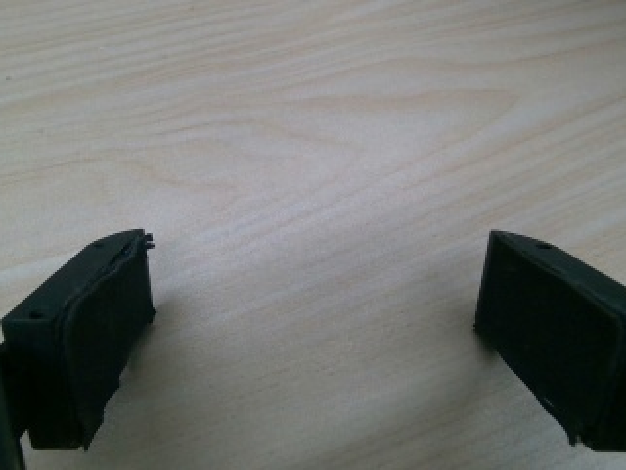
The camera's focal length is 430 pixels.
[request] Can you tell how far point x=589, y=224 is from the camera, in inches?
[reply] approximately 4.8 in
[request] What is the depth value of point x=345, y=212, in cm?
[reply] approximately 11.8 cm
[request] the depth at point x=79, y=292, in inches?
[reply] approximately 2.5 in
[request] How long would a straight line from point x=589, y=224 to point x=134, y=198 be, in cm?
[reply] approximately 12.6 cm
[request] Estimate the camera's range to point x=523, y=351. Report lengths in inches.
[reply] approximately 3.2 in
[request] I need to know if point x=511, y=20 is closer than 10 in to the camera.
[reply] yes
